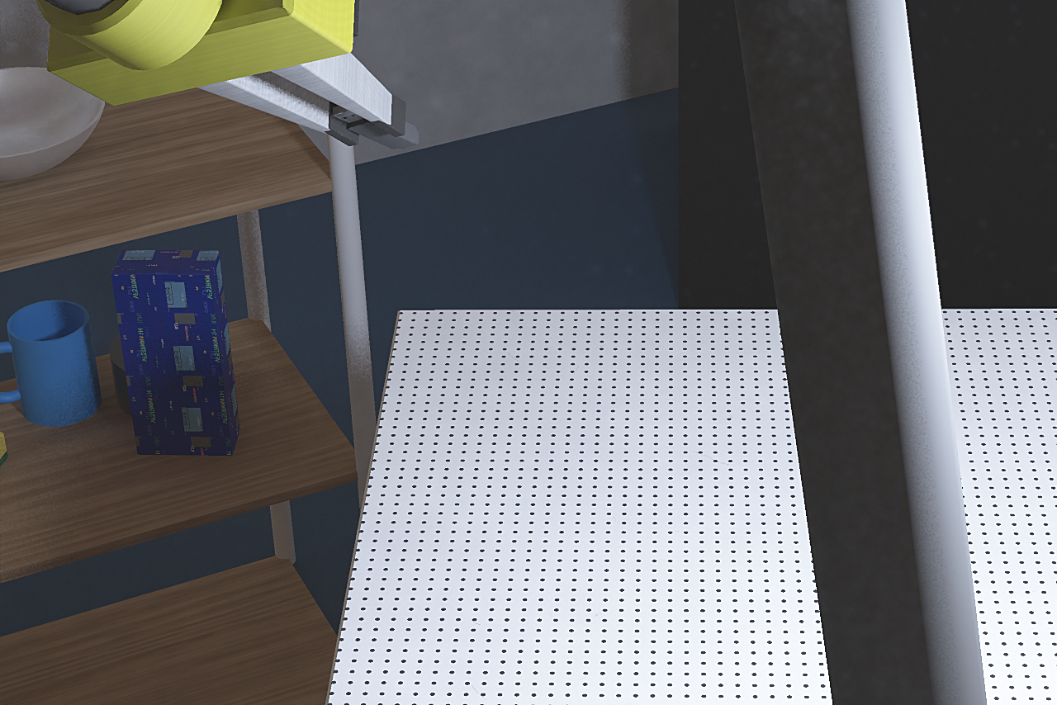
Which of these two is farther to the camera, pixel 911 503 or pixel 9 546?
pixel 9 546

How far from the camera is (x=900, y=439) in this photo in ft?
2.757

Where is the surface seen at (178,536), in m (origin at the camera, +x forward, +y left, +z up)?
(2.457, 0.355, -0.186)

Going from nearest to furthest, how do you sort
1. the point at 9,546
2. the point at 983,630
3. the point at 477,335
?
1. the point at 983,630
2. the point at 477,335
3. the point at 9,546

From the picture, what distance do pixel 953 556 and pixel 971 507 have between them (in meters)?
0.510

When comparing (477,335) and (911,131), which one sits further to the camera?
(477,335)

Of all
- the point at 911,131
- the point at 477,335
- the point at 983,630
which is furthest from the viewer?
the point at 477,335

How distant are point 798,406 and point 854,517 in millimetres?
44

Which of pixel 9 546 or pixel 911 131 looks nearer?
pixel 911 131

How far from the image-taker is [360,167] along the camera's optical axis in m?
3.114

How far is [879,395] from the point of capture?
32.87 inches

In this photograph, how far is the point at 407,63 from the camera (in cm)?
308.1

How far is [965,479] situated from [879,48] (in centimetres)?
62.7

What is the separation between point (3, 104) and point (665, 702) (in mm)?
980

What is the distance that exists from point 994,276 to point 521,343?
1331 millimetres

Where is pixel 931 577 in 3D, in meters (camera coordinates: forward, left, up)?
(0.860, -0.143, -0.080)

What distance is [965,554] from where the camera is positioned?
87.2cm

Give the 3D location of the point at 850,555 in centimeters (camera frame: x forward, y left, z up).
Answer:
(86.0, -11.4, -7.2)

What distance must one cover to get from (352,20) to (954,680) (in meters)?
0.400

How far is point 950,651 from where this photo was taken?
0.871 m

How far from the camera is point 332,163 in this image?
188.1 cm

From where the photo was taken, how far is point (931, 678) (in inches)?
34.27

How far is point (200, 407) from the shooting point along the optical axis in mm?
2043
